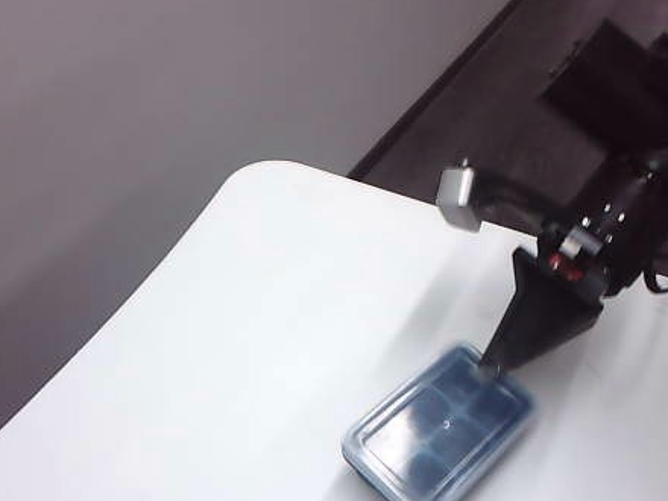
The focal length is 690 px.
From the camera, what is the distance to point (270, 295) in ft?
1.734

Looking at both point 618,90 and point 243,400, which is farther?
point 243,400

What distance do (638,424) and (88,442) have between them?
0.350 m

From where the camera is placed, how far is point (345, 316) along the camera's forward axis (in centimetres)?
51.3

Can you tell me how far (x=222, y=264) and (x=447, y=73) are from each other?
5.919ft

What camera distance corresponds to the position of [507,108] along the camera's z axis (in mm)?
2178

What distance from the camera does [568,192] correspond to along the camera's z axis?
1846 millimetres

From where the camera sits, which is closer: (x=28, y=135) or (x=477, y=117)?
(x=28, y=135)

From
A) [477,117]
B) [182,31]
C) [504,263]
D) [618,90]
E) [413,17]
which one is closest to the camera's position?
[618,90]

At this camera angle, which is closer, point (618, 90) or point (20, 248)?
point (618, 90)

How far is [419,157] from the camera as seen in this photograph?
1958 mm

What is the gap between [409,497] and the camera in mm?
364

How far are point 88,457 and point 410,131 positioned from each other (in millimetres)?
1756

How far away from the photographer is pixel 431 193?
71.51 inches

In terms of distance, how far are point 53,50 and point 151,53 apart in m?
0.170

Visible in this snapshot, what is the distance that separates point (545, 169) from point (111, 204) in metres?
1.314

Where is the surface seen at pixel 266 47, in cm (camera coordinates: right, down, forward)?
(-11.6, -34.9, 121.2)

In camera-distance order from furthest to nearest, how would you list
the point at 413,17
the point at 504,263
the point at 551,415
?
the point at 413,17
the point at 504,263
the point at 551,415

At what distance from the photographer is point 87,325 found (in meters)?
1.018

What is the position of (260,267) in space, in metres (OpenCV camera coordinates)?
(-0.059, 0.014, 0.553)

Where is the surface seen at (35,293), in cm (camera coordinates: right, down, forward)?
(-38.7, 5.7, 90.4)

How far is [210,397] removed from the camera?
0.454 metres

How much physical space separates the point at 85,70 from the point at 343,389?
588 millimetres
